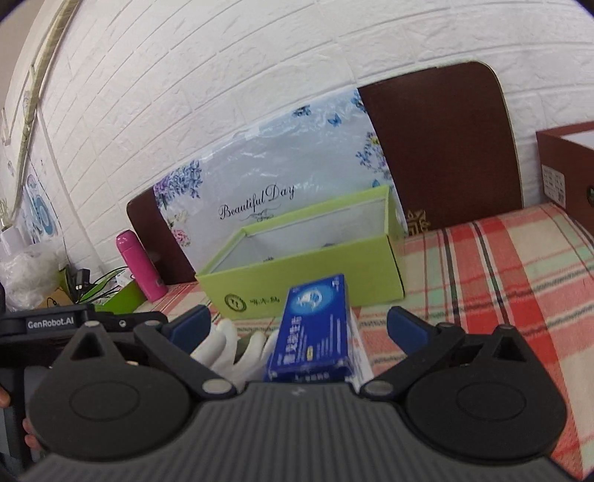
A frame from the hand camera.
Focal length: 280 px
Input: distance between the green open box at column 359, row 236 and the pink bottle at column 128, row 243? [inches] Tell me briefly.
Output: approx 21.8 inches
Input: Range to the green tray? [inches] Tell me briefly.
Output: About 24.4 inches from the camera.
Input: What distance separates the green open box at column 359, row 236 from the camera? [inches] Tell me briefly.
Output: About 17.2 inches from the camera.
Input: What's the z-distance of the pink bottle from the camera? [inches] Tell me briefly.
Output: About 23.8 inches.
